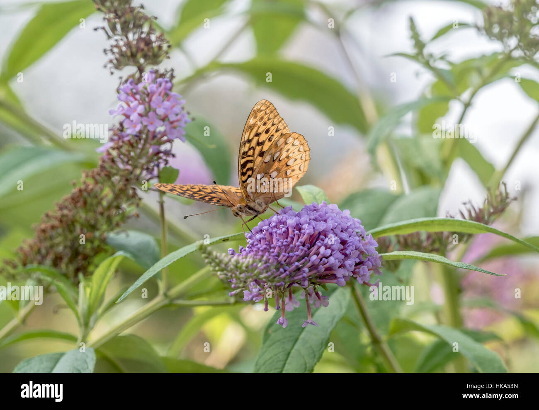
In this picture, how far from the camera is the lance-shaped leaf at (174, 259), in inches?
9.5 inches, roughly.
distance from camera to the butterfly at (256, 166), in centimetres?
Somewhere near 29.4 centimetres.
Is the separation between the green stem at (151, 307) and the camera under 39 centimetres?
yes
